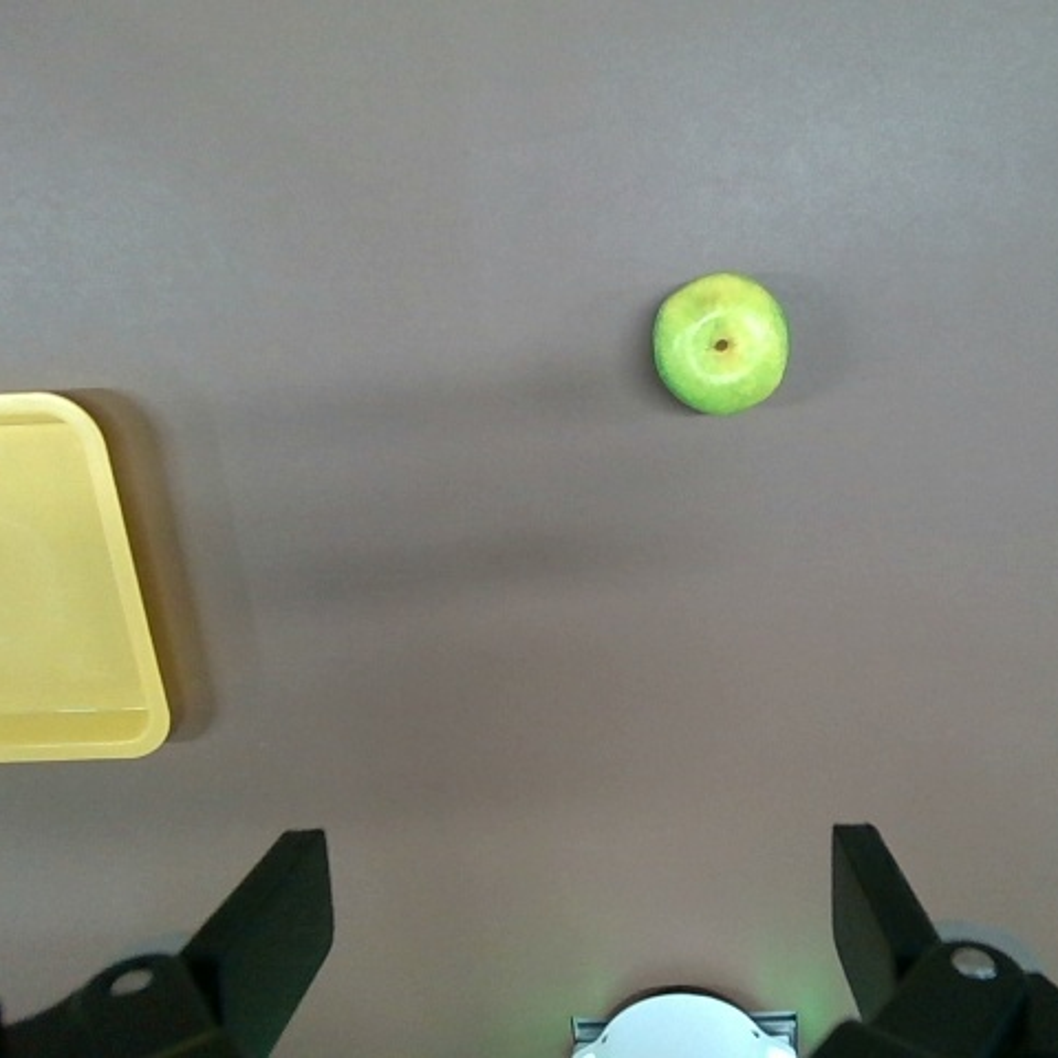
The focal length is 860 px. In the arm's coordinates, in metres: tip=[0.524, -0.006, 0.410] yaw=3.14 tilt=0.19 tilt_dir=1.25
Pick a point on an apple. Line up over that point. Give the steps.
Apple: pixel (721, 344)
Where the gripper would land: (650, 442)
Gap right in the picture ≈ 0.042 m
Gap up in the picture ≈ 0.067 m
Picture right, in the arm's axes = (cos(yaw), sin(yaw)) = (cos(3.14), sin(3.14)) = (-1.000, 0.002)
Picture up, in the arm's axes = (-sin(yaw), cos(yaw)) = (-0.002, -1.000)
Move = gap right × picture right + gap up × picture up = 0.042 × (-1.000, 0.002) + 0.067 × (-0.002, -1.000) = (-0.042, -0.067) m
New position = tip + move = (0.524, -0.006) + (-0.042, -0.067) = (0.482, -0.073) m
Length of the move = √((-0.042)² + (-0.067)²) = 0.079 m
Already lined up (within 0.02 m)? 0.079 ≥ 0.02, so no
